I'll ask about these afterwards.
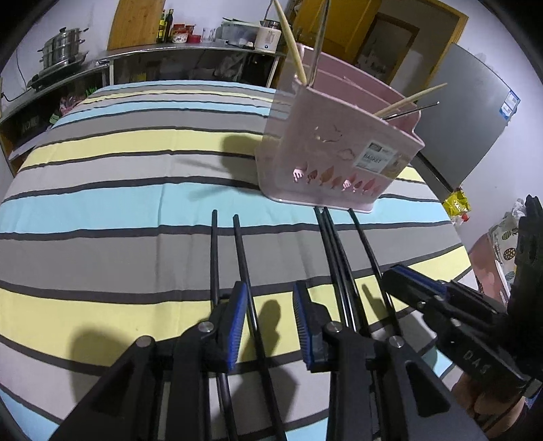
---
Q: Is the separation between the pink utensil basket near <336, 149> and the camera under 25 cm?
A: yes
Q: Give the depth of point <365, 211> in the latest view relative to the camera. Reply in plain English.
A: The depth at point <365, 211> in the latest view is 23.0 cm.
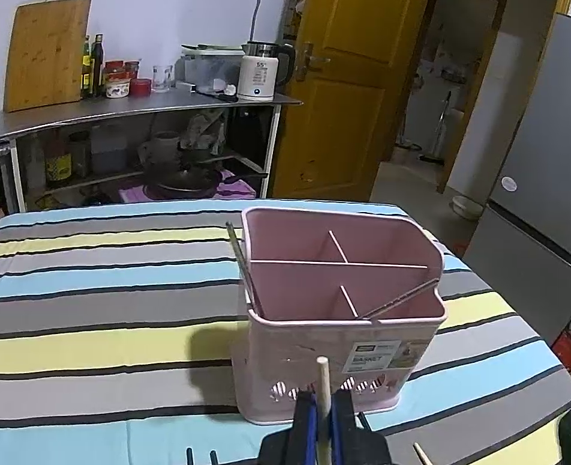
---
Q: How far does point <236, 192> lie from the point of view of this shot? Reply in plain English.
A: The camera sees point <236, 192> at a depth of 154.5 cm.
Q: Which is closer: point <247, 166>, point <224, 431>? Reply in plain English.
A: Out of point <247, 166> and point <224, 431>, closest to the camera is point <224, 431>.
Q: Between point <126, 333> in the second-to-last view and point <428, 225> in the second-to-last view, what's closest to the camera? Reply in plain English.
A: When point <126, 333> in the second-to-last view and point <428, 225> in the second-to-last view are compared by distance to the camera, the closer is point <126, 333> in the second-to-last view.
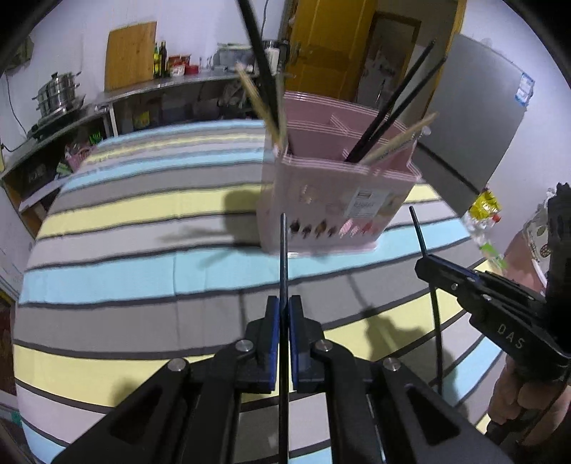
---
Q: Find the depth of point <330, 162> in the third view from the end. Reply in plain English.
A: Along the camera's viewing axis, point <330, 162> in the third view from the end is 17.1 cm out.
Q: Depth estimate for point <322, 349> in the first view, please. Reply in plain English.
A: Point <322, 349> in the first view has a depth from the camera of 6.7 cm.
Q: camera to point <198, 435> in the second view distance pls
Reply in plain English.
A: From where the picture was taken, point <198, 435> in the second view is about 24.4 cm away.
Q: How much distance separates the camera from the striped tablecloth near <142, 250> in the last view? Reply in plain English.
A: The striped tablecloth near <142, 250> in the last view appears at a camera distance of 20.1 cm.
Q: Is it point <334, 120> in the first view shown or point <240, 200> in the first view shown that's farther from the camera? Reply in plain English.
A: Measured from the camera, the farther of point <334, 120> in the first view shown and point <240, 200> in the first view shown is point <240, 200> in the first view shown.
